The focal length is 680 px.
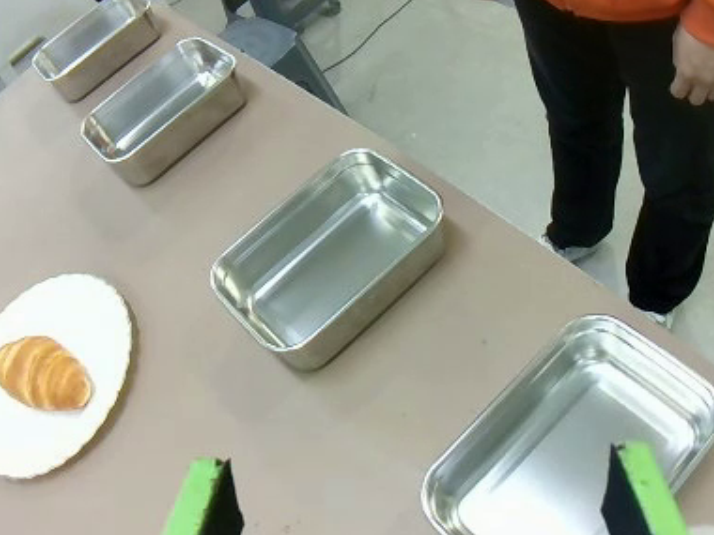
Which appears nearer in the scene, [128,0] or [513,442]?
[513,442]

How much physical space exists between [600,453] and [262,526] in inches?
10.04

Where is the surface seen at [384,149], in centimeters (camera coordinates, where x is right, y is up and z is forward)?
(2.6, 11.6, 65.7)

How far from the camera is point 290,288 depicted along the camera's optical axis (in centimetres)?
60.1

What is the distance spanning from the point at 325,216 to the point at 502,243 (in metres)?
0.161

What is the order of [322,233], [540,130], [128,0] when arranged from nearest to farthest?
[322,233], [128,0], [540,130]

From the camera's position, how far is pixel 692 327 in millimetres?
1325

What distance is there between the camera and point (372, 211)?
61.7 centimetres

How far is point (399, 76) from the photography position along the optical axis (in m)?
2.087

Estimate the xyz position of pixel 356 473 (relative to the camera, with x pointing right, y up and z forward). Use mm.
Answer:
(-1, -153, 487)

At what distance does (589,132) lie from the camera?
1.183 m

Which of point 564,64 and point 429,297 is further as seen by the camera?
point 564,64

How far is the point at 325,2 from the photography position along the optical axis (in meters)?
2.341

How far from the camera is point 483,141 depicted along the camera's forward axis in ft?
6.012

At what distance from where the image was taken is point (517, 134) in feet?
5.929

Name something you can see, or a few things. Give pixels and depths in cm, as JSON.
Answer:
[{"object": "bread", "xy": [40, 372], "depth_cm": 58.2}]

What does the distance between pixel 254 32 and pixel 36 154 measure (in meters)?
0.958

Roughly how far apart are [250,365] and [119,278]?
0.199 m
